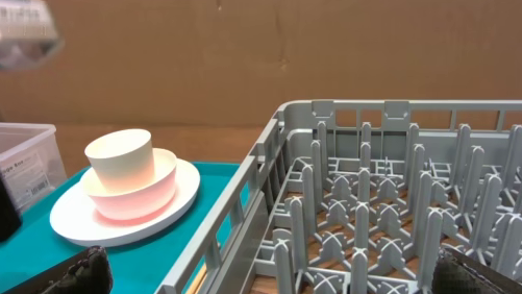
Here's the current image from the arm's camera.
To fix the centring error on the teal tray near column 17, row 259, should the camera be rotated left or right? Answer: Left.
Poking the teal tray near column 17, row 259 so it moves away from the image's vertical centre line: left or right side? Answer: Right.
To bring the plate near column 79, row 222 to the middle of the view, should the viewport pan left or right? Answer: Left.
